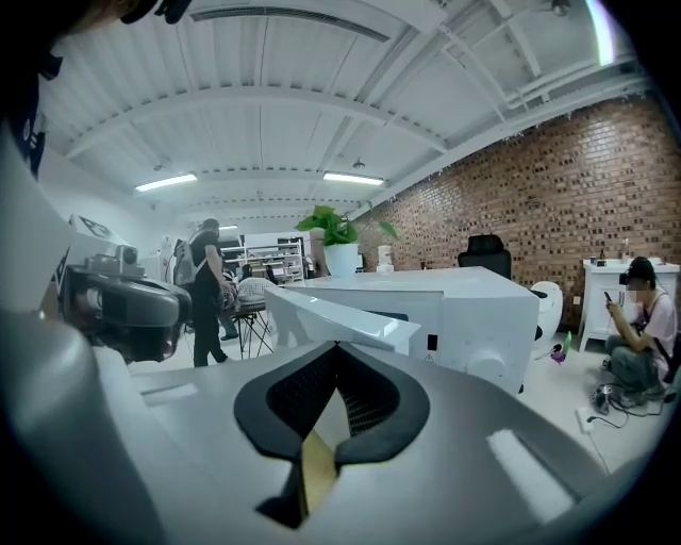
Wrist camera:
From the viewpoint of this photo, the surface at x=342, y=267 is 42 cm away.
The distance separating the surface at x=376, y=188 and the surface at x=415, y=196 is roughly 129 cm.
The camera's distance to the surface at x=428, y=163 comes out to 245 cm.
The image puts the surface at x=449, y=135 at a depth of 186 cm.
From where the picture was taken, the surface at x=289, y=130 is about 180 cm away.
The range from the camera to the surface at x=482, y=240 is 113 cm.
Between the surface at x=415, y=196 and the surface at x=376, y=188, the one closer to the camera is the surface at x=415, y=196.
